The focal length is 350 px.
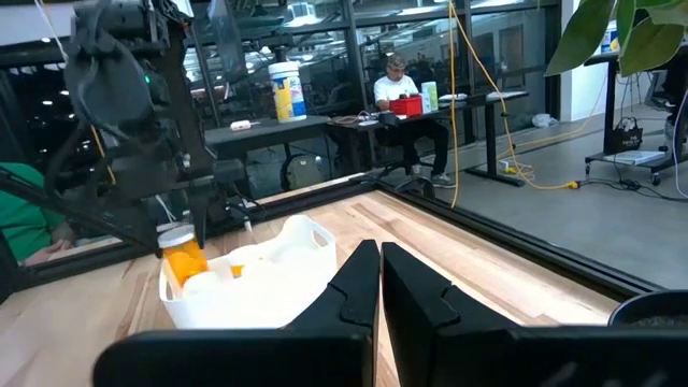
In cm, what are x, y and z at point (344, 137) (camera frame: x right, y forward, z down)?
(-3.2, 261.6, -42.9)

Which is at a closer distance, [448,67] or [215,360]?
[215,360]

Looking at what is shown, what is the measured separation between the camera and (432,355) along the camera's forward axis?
0.060 m

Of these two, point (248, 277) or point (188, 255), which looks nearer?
point (248, 277)

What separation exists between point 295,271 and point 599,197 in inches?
108.99

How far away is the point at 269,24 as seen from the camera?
3.276 m

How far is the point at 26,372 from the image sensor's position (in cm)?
40.4

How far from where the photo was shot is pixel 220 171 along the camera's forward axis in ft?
1.318

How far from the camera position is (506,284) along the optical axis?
0.404 meters

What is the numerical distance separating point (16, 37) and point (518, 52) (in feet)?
15.661

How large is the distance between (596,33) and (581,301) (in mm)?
304

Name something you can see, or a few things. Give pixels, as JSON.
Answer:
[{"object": "basket", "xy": [306, 253]}]

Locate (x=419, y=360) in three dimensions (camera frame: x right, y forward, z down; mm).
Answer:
(14, 67, 32)

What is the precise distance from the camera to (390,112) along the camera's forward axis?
2445 millimetres

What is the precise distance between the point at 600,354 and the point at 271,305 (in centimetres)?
38.4

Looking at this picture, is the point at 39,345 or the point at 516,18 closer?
the point at 39,345

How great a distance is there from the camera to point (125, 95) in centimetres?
30.6

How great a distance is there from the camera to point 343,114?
11.614ft
